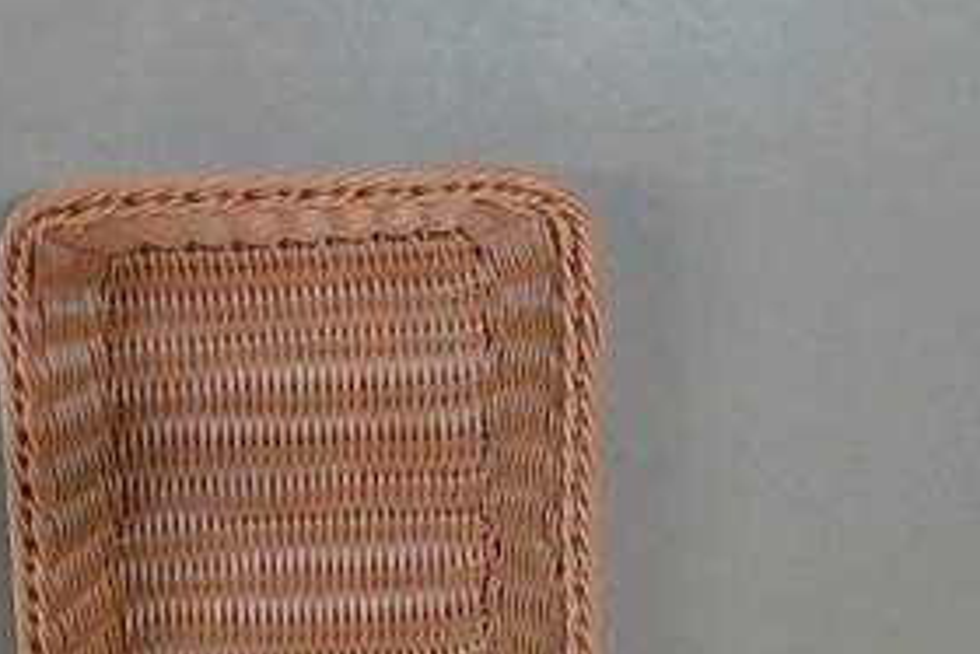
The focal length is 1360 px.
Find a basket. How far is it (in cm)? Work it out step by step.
Position in the image: (299, 400)
Opposite edges: (14, 576), (591, 554)
Span in the image = √((591 − 14)² + (576 − 554)²) = 577 px
True span ≈ 23.9 cm
Distance = focal length × true span / span in the image = 1360 × 23.9 / 577 = 56.3 cm
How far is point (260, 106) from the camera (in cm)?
60.0
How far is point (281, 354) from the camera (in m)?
0.61
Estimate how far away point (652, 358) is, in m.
0.62
